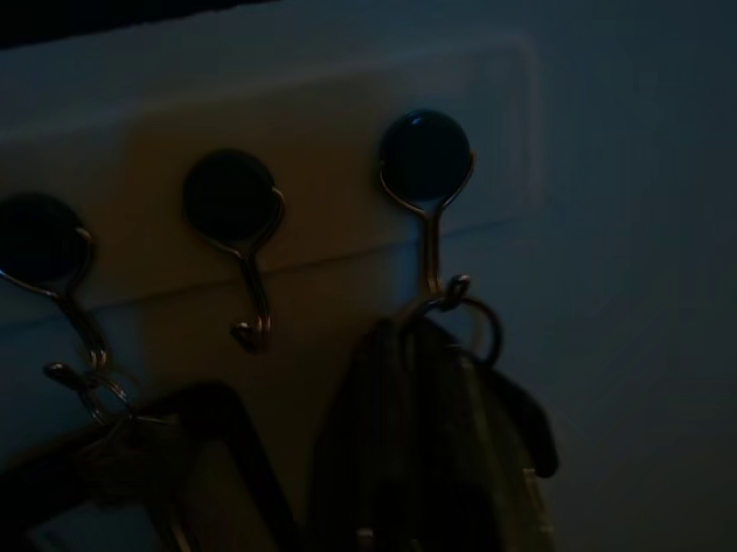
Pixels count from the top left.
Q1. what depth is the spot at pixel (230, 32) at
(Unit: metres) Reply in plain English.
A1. The camera is separated from the spot at pixel (230, 32) by 0.090 m.

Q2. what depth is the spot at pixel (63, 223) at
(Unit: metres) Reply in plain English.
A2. The camera is separated from the spot at pixel (63, 223) by 0.097 m.

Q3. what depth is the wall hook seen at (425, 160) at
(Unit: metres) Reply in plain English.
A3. The camera is separated from the wall hook seen at (425, 160) by 0.105 m.

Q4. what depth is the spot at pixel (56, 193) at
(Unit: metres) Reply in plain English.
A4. The camera is separated from the spot at pixel (56, 193) by 0.097 m.

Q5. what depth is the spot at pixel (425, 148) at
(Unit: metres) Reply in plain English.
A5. The camera is separated from the spot at pixel (425, 148) by 0.104 m.

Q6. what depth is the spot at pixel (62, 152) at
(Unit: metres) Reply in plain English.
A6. The camera is separated from the spot at pixel (62, 152) by 0.098 m.

